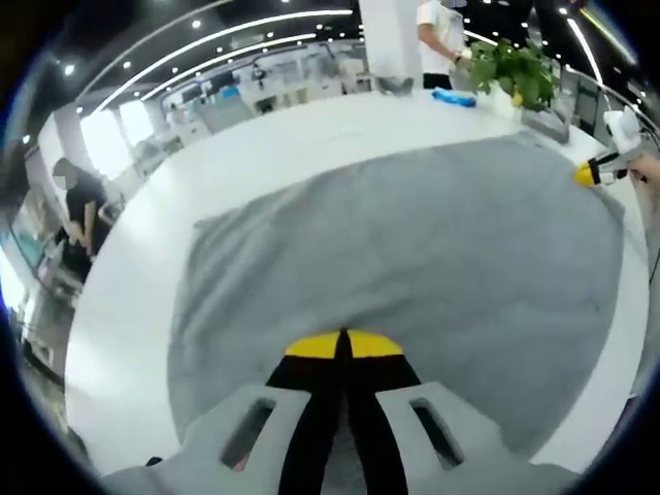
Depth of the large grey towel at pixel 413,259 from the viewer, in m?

Roughly 0.160 m from the viewpoint.

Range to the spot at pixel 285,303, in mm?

Roughly 148 mm from the viewpoint.

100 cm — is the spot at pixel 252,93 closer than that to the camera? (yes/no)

no

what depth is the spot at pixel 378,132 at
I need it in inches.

It's roughly 15.8 in from the lens.

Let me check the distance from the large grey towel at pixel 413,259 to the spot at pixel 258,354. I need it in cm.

approx 12.9 cm

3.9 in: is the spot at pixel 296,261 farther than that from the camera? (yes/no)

yes

